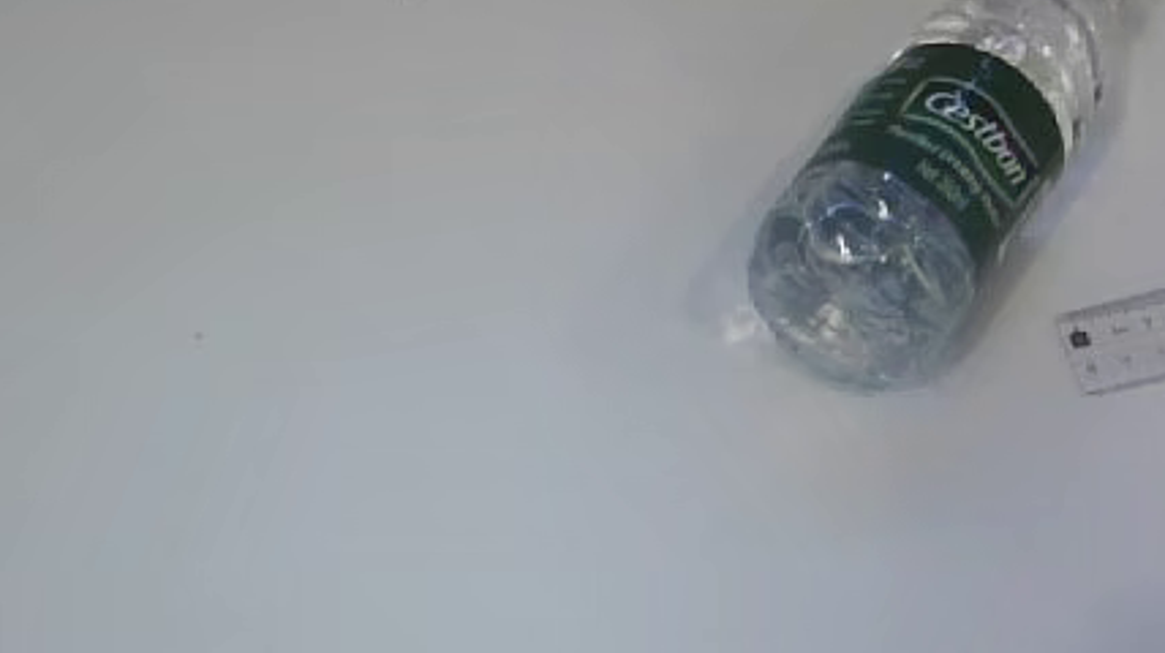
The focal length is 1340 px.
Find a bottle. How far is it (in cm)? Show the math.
Location: (880, 248)
Opposite edges: (873, 82), (1035, 203)
Span in the image = √((1035 − 873)² + (203 − 82)²) = 202 px
Physical span ≈ 5.7 cm
Distance = focal length × physical span ÷ span in the image = 1340 × 5.7 ÷ 202 = 37.8 cm
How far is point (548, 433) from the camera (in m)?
0.39
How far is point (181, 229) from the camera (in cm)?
44.1
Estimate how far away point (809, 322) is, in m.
0.38
